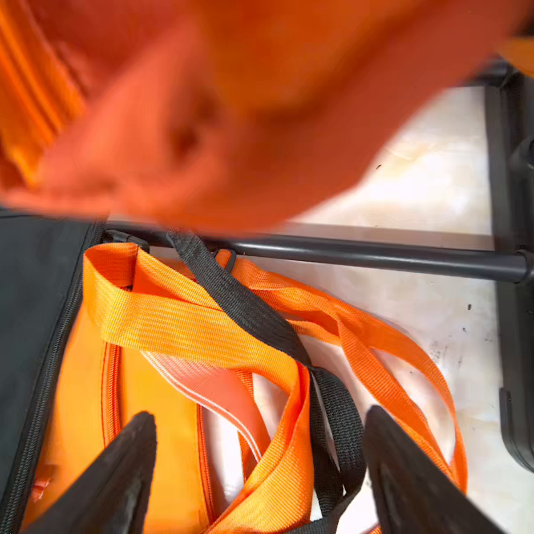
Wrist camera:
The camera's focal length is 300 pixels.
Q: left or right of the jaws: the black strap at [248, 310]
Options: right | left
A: left
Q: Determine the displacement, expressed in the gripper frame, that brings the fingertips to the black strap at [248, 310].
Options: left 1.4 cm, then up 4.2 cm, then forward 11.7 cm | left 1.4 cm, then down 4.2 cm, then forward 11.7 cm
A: left 1.4 cm, then down 4.2 cm, then forward 11.7 cm
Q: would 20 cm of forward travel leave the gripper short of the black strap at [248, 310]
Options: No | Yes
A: No
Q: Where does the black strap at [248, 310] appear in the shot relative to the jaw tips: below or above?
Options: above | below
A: above
